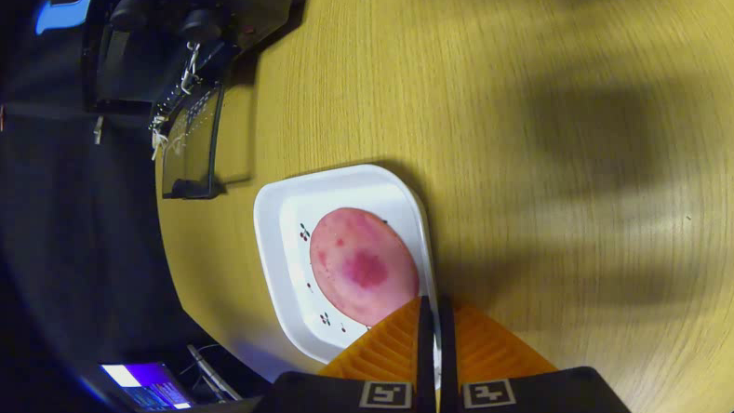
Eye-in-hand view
nearer the camera? the spot at pixel x=629, y=141 or the plate at x=277, y=250
The spot at pixel x=629, y=141.

Checking: how far is the spot at pixel x=396, y=48 from my camera right now? No need to be exact.
Roughly 16 cm.

Which of these is closer to the viewer: the spot at pixel x=238, y=10 or the spot at pixel x=264, y=153?
The spot at pixel x=238, y=10.

